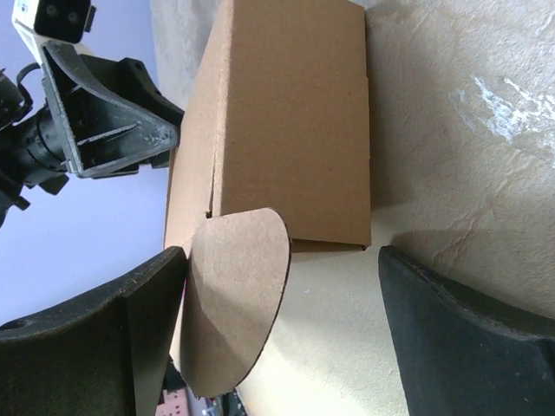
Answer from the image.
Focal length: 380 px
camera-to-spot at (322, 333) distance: 215 mm
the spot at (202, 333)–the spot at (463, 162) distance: 95 mm
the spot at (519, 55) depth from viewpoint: 93 mm
